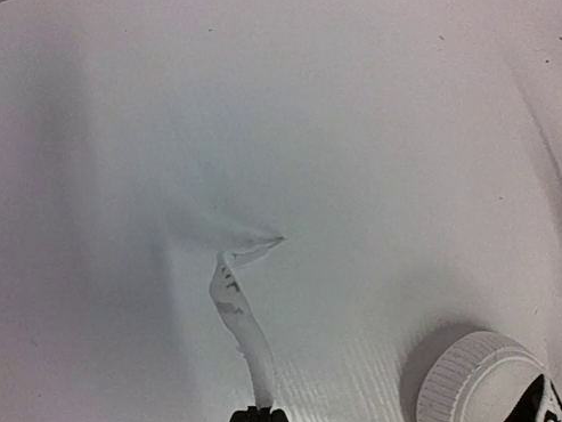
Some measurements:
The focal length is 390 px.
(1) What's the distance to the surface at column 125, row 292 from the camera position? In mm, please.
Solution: 179
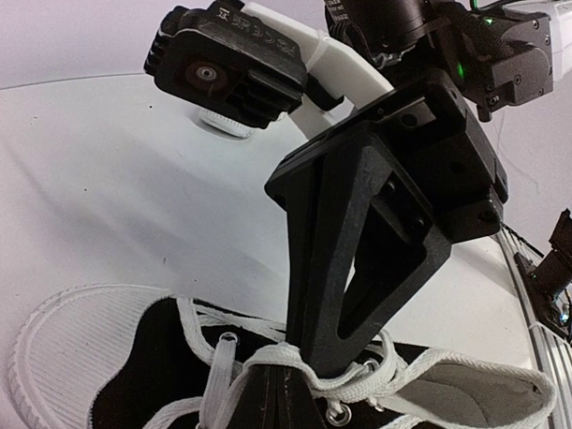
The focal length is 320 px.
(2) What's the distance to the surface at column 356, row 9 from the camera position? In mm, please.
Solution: 140
